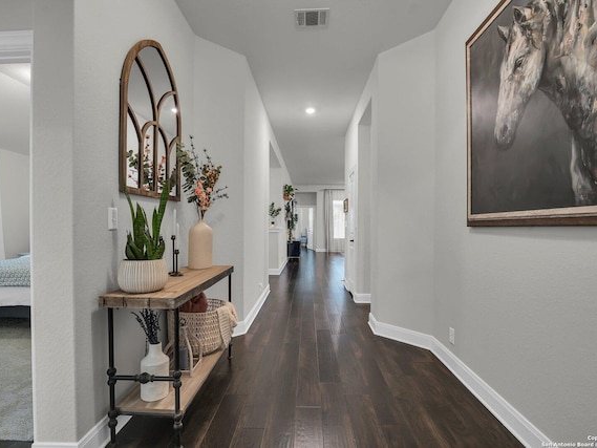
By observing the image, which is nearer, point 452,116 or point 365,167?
point 452,116

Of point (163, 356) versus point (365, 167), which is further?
point (365, 167)

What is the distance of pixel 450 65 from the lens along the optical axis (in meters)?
2.49

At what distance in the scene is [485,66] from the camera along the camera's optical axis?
197 centimetres

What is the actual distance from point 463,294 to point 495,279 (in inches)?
16.4

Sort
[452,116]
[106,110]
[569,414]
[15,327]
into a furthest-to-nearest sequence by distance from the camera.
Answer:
1. [15,327]
2. [452,116]
3. [106,110]
4. [569,414]

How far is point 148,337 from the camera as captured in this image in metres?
1.66

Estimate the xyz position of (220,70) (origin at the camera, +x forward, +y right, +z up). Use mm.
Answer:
(3062, -770, 1514)

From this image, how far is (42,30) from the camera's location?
1360 millimetres

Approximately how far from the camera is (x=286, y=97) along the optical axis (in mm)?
4288

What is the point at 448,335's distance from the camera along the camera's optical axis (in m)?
2.46

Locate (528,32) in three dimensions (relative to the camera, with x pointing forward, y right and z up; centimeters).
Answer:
(158, 116, 97)

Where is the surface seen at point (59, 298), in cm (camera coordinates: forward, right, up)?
(134, -104, -32)

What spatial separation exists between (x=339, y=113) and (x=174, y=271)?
12.3ft

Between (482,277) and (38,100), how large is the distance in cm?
257

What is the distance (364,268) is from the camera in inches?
171

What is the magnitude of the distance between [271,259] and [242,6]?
5.22 m

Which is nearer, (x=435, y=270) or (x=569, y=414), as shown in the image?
(x=569, y=414)

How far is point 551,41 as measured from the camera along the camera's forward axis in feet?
4.68

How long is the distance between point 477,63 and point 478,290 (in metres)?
1.49

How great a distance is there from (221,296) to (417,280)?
1857 mm

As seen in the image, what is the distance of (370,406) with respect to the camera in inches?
74.3

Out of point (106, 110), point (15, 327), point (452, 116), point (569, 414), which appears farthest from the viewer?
point (15, 327)
